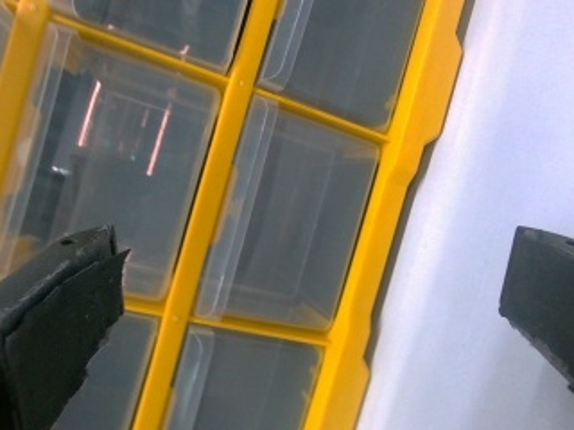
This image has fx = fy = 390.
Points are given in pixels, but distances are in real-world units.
Checking: how far is the spot at pixel (454, 323) from the spot at pixel (269, 169)? A rough figure will do. Write numbers in words. One hundred sixteen millimetres
Tell me how far into the scene the spot at pixel (542, 104) sits, measured from the camera. A rough figure will do. Write numbers in words. One hundred sixty-three millimetres
Tell me by how much the spot at pixel (417, 22) is farther from the camera than the spot at pixel (158, 389). A rough figure will do. Write numbers in words. Thirty-five millimetres
Please report the distance between the lens and the spot at pixel (300, 63). A rough figure will do. Write numbers in words. Two hundred six millimetres
Is the spot at pixel (269, 169) further back in the scene than the spot at pixel (454, 323)? Write 1 for yes and 0 for no. 1
How far does the spot at pixel (160, 368) lie from the point of view of this shot? A rough figure will do. Write numbers in words. One hundred ninety-one millimetres
